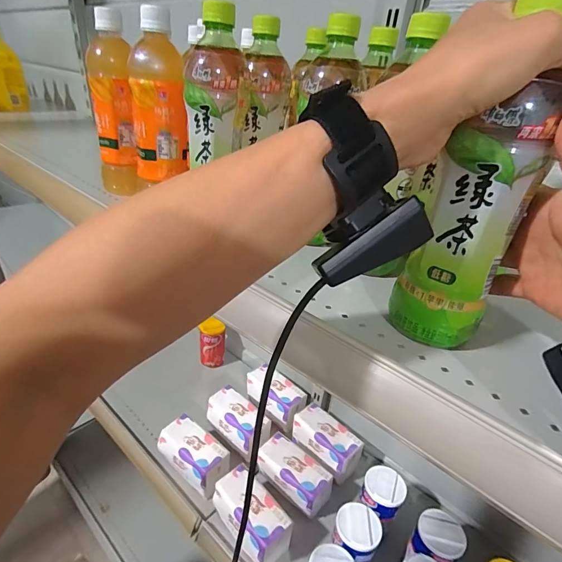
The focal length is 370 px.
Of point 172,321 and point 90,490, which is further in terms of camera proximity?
point 90,490

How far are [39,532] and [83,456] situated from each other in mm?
267

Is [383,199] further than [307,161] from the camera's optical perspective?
Yes

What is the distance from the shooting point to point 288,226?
18.1 centimetres

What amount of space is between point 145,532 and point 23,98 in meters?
1.373

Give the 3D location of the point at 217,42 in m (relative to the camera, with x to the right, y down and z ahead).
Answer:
(-0.061, -0.226, 0.353)

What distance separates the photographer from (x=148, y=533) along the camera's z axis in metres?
1.133

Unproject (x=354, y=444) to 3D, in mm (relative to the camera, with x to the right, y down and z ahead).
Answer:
(141, 315, 707)

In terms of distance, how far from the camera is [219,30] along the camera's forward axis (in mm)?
349

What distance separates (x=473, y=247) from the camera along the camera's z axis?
245 millimetres

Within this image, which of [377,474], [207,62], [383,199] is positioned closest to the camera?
[383,199]

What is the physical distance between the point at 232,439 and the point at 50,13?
5.179 ft

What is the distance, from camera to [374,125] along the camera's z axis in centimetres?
18.1

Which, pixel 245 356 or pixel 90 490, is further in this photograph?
pixel 90 490

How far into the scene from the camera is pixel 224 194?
162 mm

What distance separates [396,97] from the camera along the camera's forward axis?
7.24 inches

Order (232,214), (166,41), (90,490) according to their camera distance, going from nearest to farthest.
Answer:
(232,214), (166,41), (90,490)

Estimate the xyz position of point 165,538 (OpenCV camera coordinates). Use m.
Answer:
(-0.363, 0.809, 1.126)

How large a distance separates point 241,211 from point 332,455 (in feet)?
2.153

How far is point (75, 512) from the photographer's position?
4.285 feet

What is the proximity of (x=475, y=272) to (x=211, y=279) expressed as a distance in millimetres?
187

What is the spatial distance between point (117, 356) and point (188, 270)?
0.052m

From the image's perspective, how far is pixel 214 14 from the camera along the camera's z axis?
34.2cm
